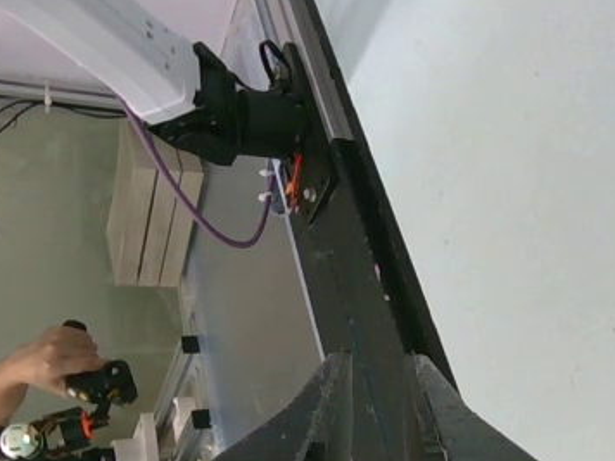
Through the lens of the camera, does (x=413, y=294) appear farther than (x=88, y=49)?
No

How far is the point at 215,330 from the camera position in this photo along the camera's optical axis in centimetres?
93.9

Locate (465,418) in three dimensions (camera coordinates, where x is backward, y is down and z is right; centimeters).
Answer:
(-9.8, 2.8, 2.4)

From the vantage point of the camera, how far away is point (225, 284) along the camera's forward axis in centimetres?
90.6

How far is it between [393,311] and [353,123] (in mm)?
188

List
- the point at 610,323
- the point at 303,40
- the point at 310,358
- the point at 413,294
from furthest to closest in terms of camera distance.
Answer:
the point at 303,40, the point at 310,358, the point at 413,294, the point at 610,323

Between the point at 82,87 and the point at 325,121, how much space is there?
0.533 m

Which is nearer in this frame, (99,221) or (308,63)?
(308,63)

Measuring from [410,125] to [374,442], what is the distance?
248mm

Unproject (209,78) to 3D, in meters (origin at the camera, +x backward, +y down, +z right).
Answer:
(-0.609, -0.130, -0.082)

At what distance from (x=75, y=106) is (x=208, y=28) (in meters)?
0.241

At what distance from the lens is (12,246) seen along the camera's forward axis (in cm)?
115.2

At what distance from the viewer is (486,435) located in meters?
0.091

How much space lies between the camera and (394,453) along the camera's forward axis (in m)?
0.492

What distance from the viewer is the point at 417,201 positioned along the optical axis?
49.2 centimetres

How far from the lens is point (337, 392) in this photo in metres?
0.116

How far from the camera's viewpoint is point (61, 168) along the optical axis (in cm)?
113.9

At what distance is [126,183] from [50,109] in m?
0.158

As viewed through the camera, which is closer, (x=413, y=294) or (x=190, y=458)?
(x=413, y=294)

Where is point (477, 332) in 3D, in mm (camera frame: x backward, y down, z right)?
(-416, 65, 108)

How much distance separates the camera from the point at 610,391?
0.314m

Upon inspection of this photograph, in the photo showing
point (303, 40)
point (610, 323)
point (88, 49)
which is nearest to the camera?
point (610, 323)

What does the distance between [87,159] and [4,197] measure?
0.139 meters
